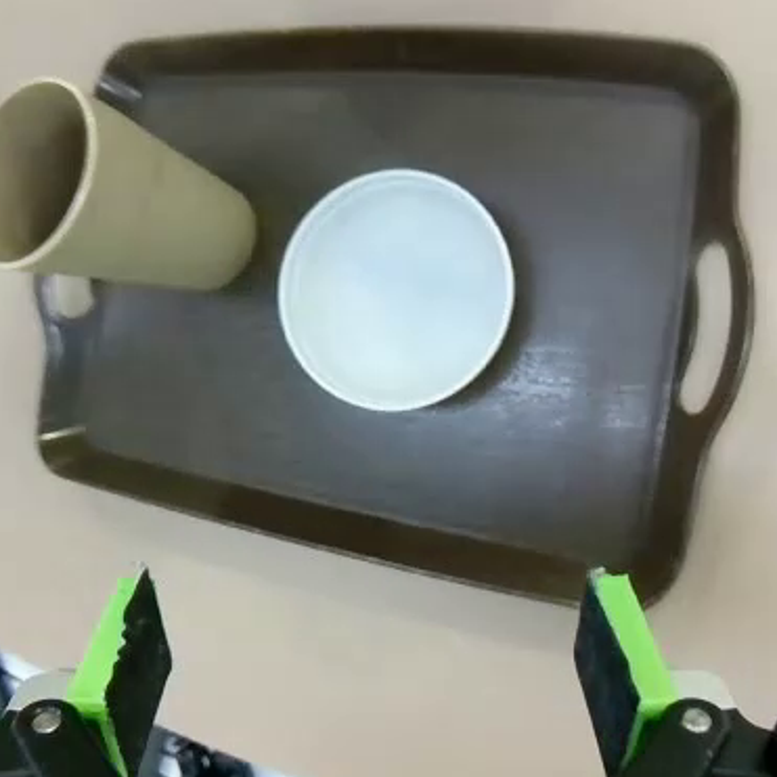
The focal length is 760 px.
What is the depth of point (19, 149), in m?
0.33
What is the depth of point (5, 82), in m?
0.53
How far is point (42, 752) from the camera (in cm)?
8.3
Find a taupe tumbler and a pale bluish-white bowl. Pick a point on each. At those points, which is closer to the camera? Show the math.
Taupe tumbler: pixel (103, 195), depth ≈ 29.4 cm
Pale bluish-white bowl: pixel (398, 287), depth ≈ 38.3 cm
Compare the depths: 29.4 < 38.3
Answer: taupe tumbler
